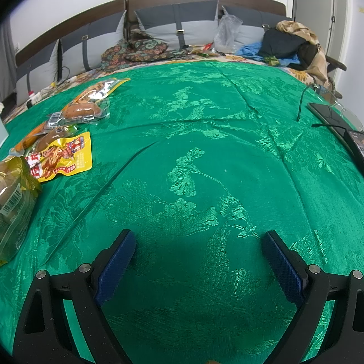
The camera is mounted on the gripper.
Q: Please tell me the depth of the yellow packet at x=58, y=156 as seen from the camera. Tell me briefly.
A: 16.0 cm from the camera.
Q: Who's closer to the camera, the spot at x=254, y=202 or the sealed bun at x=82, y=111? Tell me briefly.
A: The spot at x=254, y=202 is closer.
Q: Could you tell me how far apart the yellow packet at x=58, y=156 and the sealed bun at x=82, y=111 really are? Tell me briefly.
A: They're about 9.9 cm apart.
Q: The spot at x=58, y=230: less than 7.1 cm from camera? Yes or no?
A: No.
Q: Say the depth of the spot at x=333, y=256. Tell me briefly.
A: Somewhere near 8.6 cm.
